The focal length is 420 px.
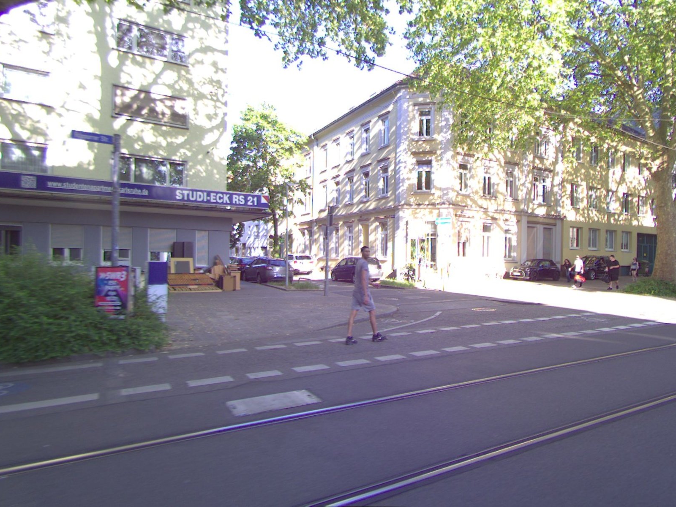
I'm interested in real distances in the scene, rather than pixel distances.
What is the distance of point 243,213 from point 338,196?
1719cm

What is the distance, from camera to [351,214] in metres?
33.5

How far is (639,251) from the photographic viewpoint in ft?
128

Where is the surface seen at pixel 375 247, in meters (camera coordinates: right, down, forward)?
(2.81, -0.42, 30.32)

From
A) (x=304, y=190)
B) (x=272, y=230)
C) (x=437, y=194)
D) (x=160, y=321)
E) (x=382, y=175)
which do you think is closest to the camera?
(x=160, y=321)

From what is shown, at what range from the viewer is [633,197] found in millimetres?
37698

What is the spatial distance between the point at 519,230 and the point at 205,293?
23.6 m

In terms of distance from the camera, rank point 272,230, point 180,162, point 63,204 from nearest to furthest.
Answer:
point 63,204, point 180,162, point 272,230

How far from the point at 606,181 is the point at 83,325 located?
133 feet

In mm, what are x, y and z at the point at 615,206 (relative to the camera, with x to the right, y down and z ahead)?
(25248, -4064, 36299)

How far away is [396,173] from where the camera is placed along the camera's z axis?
27963 mm

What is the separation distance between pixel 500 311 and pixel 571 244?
1014 inches

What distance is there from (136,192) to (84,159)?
9.03ft

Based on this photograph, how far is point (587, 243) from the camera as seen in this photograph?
114ft

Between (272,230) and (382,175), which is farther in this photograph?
(272,230)

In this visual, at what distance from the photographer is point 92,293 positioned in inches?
297

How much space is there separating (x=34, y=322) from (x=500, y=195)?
28.6 m

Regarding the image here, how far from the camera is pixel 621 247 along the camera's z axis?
37212 mm

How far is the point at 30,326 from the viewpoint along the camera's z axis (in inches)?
255

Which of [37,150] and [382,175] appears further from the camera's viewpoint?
[382,175]

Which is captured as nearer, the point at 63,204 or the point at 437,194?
the point at 63,204

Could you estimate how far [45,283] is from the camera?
24.0ft

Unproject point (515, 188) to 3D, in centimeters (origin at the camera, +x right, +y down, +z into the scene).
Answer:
(1316, -467, 3015)
